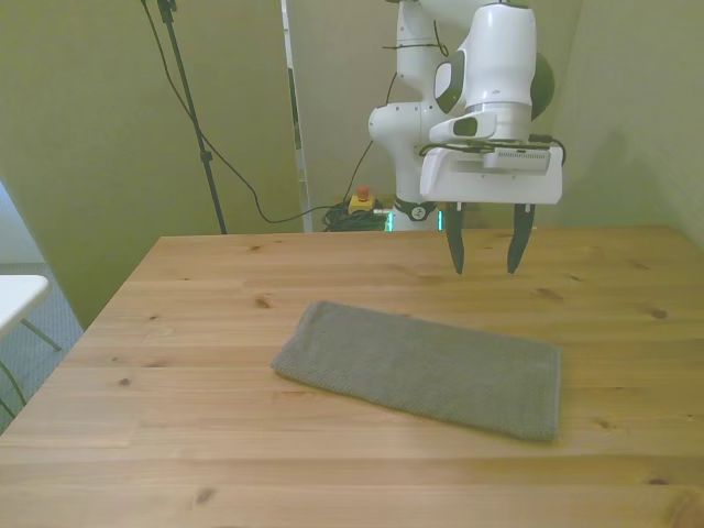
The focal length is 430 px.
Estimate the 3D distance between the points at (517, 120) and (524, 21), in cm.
11.7
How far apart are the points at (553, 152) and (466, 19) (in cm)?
30.9
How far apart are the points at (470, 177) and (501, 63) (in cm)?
14.2
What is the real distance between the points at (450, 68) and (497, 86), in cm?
8.9
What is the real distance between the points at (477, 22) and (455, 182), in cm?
20.3
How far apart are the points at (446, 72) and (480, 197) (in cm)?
19.0
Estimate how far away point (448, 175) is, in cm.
56.7
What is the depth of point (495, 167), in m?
0.58
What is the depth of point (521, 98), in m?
0.54
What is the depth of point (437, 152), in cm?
55.6
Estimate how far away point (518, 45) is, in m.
0.53
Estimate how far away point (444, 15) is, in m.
0.74
